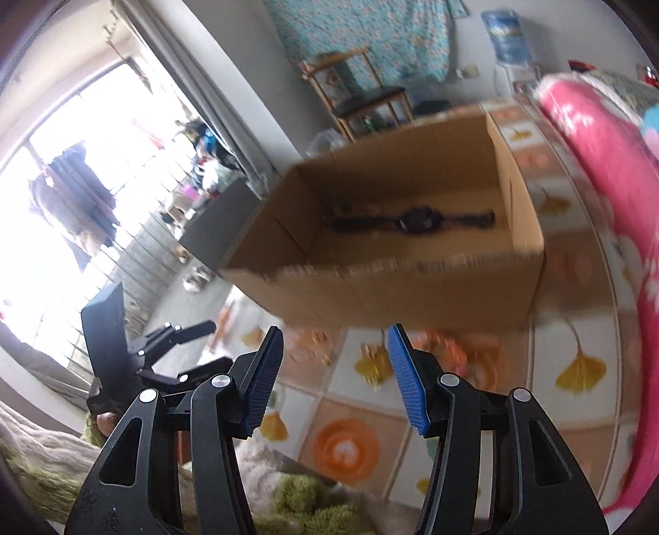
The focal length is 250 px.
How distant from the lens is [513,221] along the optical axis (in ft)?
0.60

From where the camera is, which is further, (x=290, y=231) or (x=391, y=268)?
(x=290, y=231)

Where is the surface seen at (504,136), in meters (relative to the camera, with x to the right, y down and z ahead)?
(0.272, -0.219, 0.298)

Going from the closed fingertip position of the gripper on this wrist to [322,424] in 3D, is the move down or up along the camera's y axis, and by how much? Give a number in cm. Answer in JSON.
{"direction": "down", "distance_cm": 10.1}

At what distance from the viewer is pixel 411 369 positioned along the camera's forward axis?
0.276ft

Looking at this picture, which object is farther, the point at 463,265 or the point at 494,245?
the point at 494,245

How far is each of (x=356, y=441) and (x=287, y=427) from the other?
0.242ft

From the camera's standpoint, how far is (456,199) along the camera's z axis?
270 millimetres

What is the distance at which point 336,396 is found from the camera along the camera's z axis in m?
0.21

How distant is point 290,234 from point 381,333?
16.3 cm

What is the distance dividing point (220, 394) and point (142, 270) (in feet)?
8.26

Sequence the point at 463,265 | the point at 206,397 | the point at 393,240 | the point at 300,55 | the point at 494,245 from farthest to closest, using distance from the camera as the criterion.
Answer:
the point at 300,55 > the point at 393,240 > the point at 494,245 > the point at 463,265 > the point at 206,397

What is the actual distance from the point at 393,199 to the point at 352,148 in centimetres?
8.6

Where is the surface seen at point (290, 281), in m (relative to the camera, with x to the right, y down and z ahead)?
(-0.034, 0.007, 0.189)

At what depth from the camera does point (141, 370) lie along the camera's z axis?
0.17 metres

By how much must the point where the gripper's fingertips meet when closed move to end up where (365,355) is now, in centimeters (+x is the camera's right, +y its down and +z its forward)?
(2.8, 4.3, 10.1)

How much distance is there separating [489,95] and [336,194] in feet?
5.86

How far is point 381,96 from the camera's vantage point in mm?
1040

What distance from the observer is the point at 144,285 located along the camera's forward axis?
1.87 metres

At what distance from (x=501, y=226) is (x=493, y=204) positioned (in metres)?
0.03

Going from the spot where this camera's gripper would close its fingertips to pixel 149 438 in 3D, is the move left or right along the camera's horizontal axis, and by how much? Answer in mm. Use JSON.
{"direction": "left", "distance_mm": 53}

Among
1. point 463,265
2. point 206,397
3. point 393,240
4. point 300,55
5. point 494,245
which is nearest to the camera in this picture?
point 206,397

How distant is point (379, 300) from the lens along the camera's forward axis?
17.6 cm

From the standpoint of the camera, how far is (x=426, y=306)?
6.51 inches

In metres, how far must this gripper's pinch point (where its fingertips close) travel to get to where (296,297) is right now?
0.09

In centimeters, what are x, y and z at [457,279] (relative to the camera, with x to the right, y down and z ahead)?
(6.7, 0.4, 12.8)

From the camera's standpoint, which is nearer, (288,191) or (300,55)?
(288,191)
